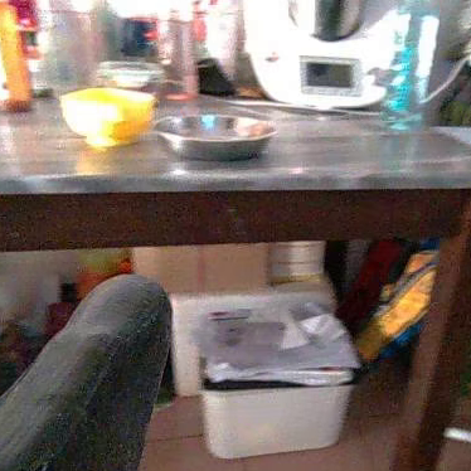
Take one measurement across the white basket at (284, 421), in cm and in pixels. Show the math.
True size ≈ 29.6 cm
Opposite edges: (204, 424), (342, 420)
Size in the image = √((342 - 204)² + (424 - 420)²) = 138 px
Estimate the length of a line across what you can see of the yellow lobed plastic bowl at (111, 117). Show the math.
True size ≈ 10.6 cm
Opposite edges: (64, 117), (153, 117)
Size in the image = 153 - 64 = 89 px
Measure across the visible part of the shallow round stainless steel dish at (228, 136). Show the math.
True size ≈ 13.1 cm
Opposite edges: (161, 136), (272, 136)
Size in the image = 272 - 161 = 111 px
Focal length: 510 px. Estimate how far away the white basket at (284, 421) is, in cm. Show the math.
Depth = focal length · true size / size in the image = 510 · 29.6 / 138 = 109.4 cm
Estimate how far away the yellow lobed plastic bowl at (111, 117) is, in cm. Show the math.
Depth = focal length · true size / size in the image = 510 · 10.6 / 89 = 60.7 cm
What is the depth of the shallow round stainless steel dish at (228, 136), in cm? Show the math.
Depth = focal length · true size / size in the image = 510 · 13.1 / 111 = 60.2 cm
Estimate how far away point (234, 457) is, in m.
1.112
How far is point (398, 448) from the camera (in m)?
0.957
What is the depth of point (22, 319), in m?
1.149
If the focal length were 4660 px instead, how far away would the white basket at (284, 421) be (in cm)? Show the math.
Depth = focal length · true size / size in the image = 4660 · 29.6 / 138 = 999.5 cm
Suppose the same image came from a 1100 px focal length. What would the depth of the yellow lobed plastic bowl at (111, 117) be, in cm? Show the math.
Depth = focal length · true size / size in the image = 1100 · 10.6 / 89 = 131.0 cm
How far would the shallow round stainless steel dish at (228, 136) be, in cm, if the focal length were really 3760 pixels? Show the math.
Depth = focal length · true size / size in the image = 3760 · 13.1 / 111 = 443.7 cm
